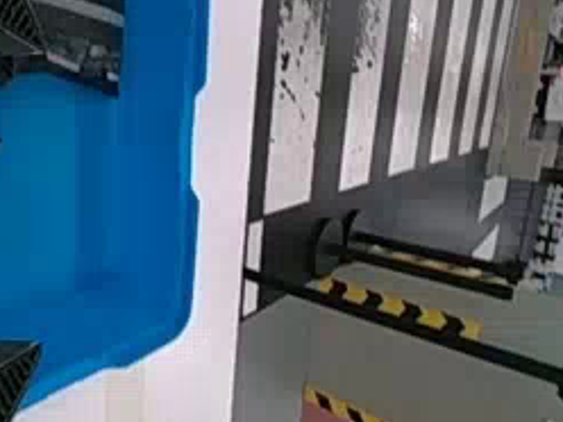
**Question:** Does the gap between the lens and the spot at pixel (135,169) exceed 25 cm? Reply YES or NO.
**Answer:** YES

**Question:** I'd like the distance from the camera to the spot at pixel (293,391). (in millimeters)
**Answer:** Approximately 2694 mm.

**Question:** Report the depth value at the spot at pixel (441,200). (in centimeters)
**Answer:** That's 466.1 cm.

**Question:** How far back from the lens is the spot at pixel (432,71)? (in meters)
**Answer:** Depth: 3.677 m.

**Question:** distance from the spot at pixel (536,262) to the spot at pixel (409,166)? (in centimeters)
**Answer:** 925.5 cm

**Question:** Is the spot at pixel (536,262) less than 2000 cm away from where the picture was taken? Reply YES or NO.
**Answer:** YES

